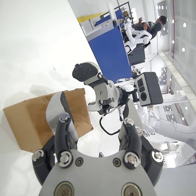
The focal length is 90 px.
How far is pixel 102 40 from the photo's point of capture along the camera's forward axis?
0.894m

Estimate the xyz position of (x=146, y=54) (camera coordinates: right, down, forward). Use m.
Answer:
(3.429, -3.054, 6.163)

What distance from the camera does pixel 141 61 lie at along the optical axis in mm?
5172

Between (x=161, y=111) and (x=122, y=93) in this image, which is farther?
(x=161, y=111)

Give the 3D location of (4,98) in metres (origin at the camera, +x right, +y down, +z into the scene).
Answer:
(-0.159, 0.000, 0.140)

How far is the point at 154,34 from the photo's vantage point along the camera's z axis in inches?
73.07

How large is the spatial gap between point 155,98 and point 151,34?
7.806 feet

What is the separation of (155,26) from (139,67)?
5069 millimetres

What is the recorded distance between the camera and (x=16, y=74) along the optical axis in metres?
0.162

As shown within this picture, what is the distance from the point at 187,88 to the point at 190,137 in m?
6.319

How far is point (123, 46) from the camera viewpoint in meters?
0.894

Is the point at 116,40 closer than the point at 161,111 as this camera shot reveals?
Yes

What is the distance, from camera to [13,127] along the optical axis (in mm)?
134

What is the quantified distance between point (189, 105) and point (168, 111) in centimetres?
118.0

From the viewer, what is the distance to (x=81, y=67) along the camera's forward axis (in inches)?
7.17

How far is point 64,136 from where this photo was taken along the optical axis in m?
0.070

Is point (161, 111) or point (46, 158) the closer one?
point (46, 158)
